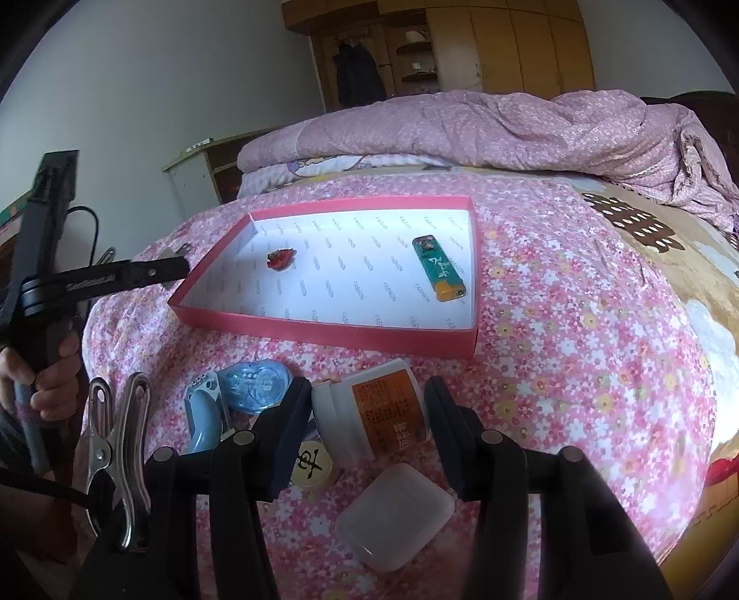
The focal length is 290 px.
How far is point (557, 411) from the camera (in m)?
0.136
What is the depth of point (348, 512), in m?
0.115
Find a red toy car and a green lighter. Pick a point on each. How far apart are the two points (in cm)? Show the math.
Red toy car: pixel (280, 259), depth ≈ 27.8 cm
Green lighter: pixel (439, 268), depth ≈ 22.2 cm
Difference across the image ≈ 14.9 cm
Depth difference = 27.8 − 22.2 = 5.6 cm
Straight-line distance = √(difference across the image² + depth difference²) = √(14.9² + 5.6²) = 15.9 cm
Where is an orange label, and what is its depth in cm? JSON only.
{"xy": [374, 411], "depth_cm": 10.6}
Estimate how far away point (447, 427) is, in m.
0.085
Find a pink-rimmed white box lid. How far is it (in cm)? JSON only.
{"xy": [324, 330], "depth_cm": 18.8}
